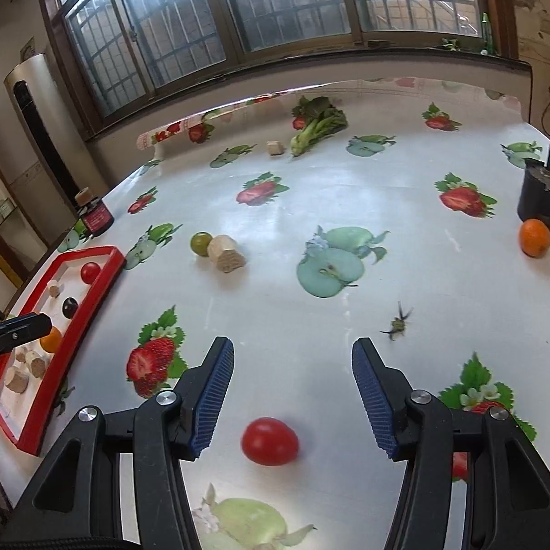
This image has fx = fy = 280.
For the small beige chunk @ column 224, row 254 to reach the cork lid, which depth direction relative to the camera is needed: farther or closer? Farther
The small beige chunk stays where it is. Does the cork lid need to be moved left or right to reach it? Right
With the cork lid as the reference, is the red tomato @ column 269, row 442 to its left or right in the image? Right
